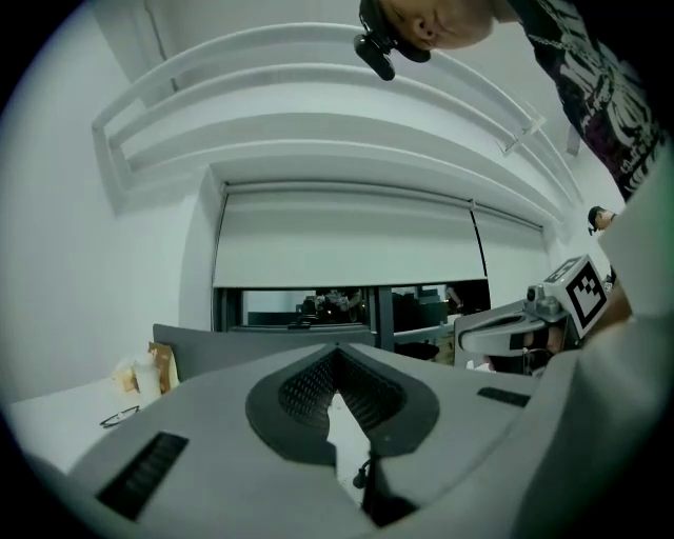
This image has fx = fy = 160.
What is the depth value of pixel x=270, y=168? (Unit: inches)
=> 29.0
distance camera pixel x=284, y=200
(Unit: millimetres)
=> 837
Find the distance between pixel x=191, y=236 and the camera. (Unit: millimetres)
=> 564
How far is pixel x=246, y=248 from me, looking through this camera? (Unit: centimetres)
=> 76.4
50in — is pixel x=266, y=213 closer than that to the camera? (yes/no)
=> Yes
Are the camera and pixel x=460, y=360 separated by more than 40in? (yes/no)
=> No
